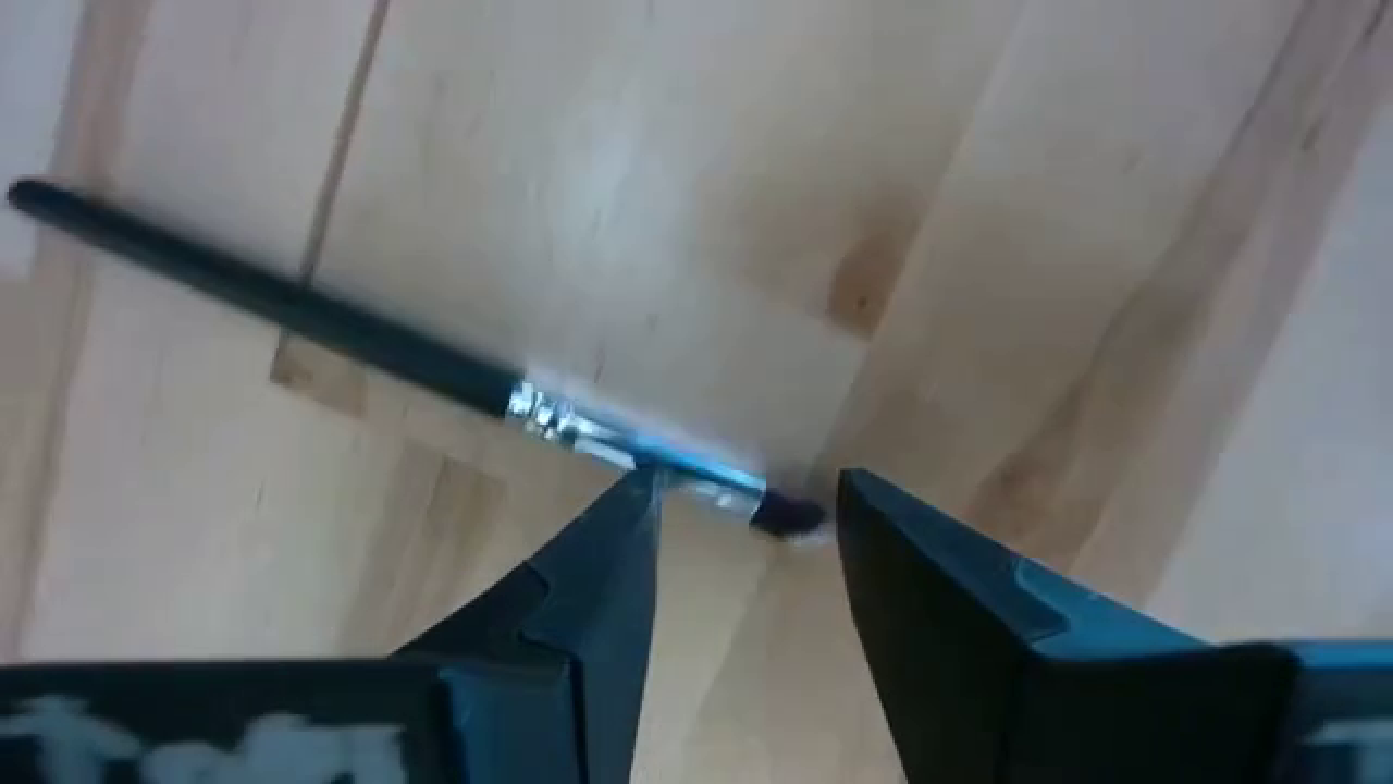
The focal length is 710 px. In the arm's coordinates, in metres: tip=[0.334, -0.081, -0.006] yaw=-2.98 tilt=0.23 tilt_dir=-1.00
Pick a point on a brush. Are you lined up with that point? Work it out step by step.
Brush: at (482, 382)
Where the gripper would land: (761, 497)
Gap right in the image ≈ -0.045 m
Gap up in the image ≈ 0.017 m
Image right, in the arm's axes = (cos(yaw), sin(yaw)) = (cos(-2.98), sin(-2.98)) = (-0.987, -0.161)
Image up, in the arm's axes = (-sin(yaw), cos(yaw)) = (0.161, -0.987)
Move = gap right * image right + gap up * image up = -0.045 * (-0.987, -0.161) + 0.017 * (0.161, -0.987) = (0.047, -0.010) m
New position = tip + move = (0.334, -0.081) + (0.047, -0.010) = (0.381, -0.091) m
Distance to move = sqrt(0.047^2 + (-0.010)^2) = 0.048 m
Lined up (within 0.02 m)? 0.048 >= 0.02, so no
